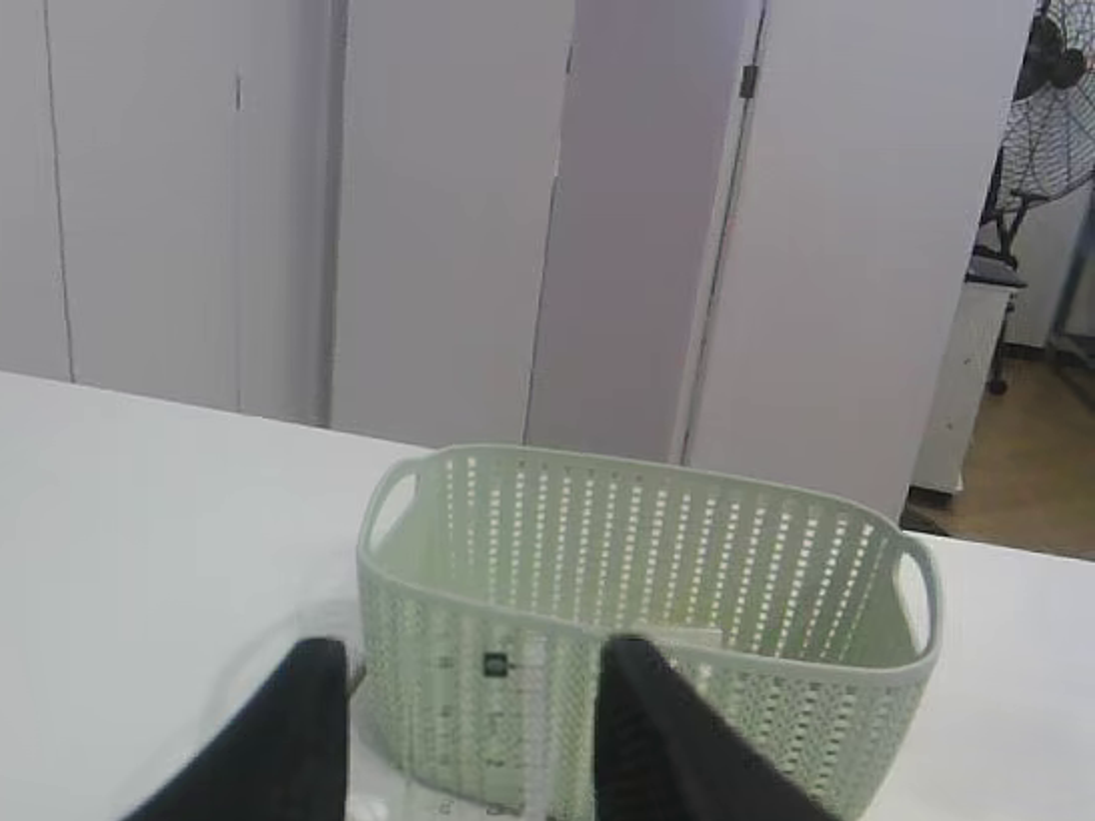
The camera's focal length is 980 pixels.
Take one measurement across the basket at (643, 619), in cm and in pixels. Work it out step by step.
Real span ~ 18.9 cm
Opposite edges: (362, 612), (924, 687)
Span in pixels = sqrt((924 - 362)**2 + (687 - 612)**2) = 567 px
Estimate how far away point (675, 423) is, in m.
1.645
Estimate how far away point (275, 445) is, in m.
0.707
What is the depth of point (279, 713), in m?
0.096
